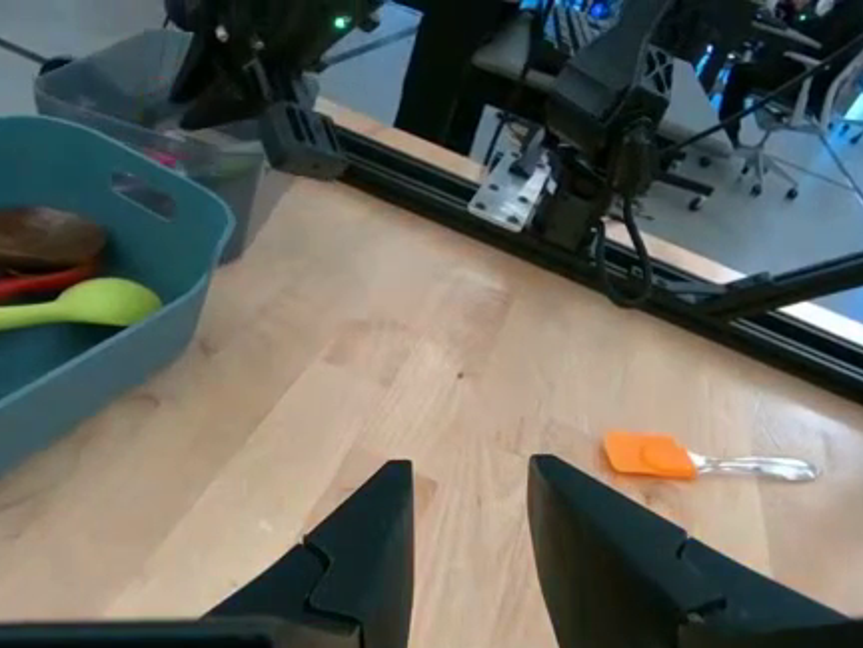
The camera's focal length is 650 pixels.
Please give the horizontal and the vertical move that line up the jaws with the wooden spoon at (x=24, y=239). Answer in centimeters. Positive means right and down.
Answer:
[-20.6, -0.4]
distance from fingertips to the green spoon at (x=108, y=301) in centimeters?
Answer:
27.2
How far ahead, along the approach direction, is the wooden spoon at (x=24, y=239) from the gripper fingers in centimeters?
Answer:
23.5
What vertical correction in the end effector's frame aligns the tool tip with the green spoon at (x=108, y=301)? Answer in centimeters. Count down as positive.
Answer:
2.4
